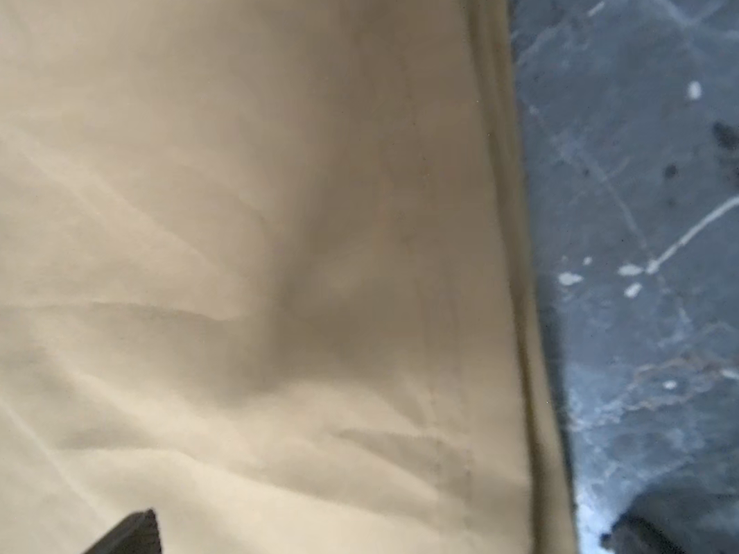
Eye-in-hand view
Query: How much left-right adjustment before the fingers are lined up with the khaki cloth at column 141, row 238?
Options: 5.4 centimetres right | 5.4 centimetres left
Result: 5.4 centimetres left
Query: How far must the end effector move forward until its tips are level with the khaki cloth?
Options: 7.0 centimetres | 3.7 centimetres
Result: 3.7 centimetres
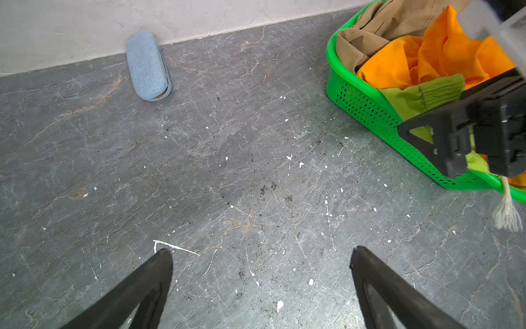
Query: How much left-right adjustment before the fingers are lined up with the green perforated plastic basket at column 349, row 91?
Options: 16.0 centimetres right | 16.0 centimetres left
Result: 16.0 centimetres right
Query: How far must the end effector move forward until its tips are level with the green perforated plastic basket?
Options: 28.1 centimetres | 16.3 centimetres
Result: 28.1 centimetres
